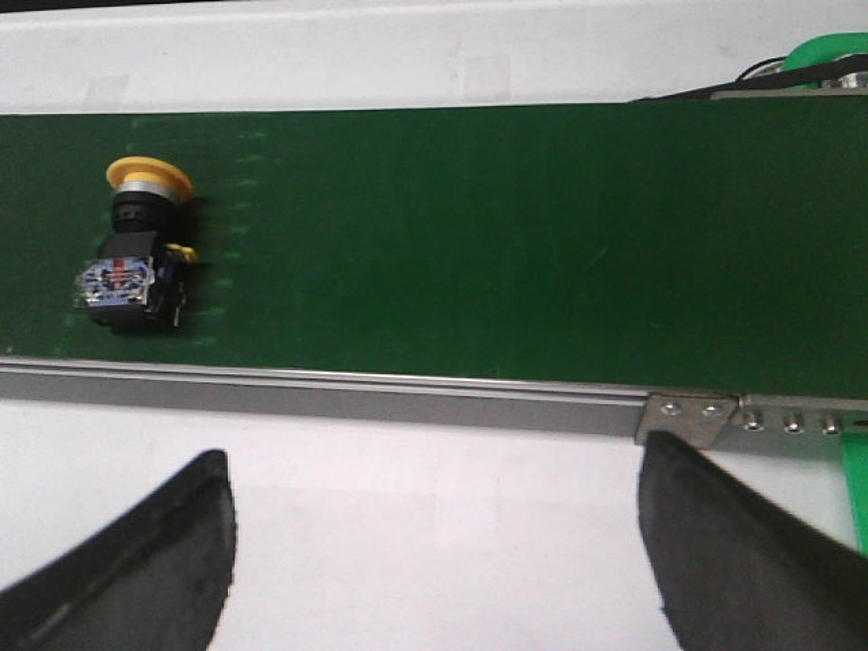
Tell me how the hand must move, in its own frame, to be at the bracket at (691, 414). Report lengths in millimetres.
right by 103 millimeters, then down by 62 millimeters, then forward by 137 millimeters
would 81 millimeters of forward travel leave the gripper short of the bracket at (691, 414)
yep
